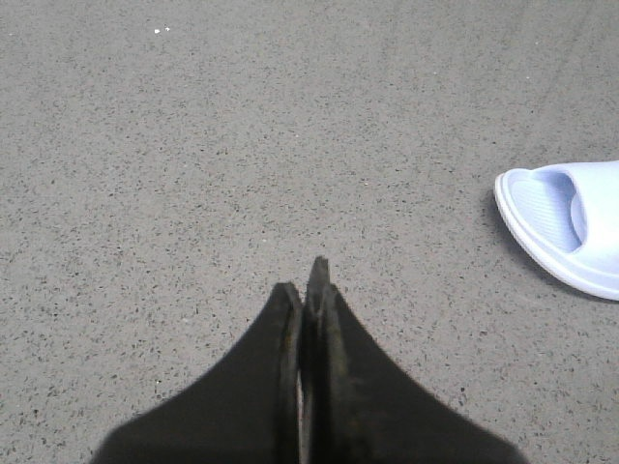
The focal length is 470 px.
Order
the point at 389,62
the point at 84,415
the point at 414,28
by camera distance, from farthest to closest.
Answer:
the point at 414,28 > the point at 389,62 > the point at 84,415

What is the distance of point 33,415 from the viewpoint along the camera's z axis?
0.262 m

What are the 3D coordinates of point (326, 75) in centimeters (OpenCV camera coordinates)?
(1.6, -13.5, 47.7)

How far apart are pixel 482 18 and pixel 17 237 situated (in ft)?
1.725

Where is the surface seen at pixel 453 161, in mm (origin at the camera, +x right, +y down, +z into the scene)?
(121, -41, 403)

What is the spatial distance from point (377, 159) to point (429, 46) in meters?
0.192

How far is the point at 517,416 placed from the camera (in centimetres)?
27.1

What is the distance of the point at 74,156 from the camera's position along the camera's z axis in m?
0.392

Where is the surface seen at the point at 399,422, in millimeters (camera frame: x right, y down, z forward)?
(12, 28, 63)

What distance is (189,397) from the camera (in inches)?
2.68

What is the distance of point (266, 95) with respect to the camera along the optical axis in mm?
454

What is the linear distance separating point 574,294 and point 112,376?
11.82 inches

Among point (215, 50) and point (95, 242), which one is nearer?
point (95, 242)

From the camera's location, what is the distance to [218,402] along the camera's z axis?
0.066 m

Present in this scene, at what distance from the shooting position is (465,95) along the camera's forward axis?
0.464m

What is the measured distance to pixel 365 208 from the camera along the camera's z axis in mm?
367

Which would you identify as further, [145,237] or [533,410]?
[145,237]

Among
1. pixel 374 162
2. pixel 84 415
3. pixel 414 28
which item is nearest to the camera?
pixel 84 415

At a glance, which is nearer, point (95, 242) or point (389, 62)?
point (95, 242)

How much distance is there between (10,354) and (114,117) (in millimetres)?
220

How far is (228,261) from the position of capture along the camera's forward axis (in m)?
0.330

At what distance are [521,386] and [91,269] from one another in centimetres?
28.3

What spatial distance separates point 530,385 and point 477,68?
1.086 feet
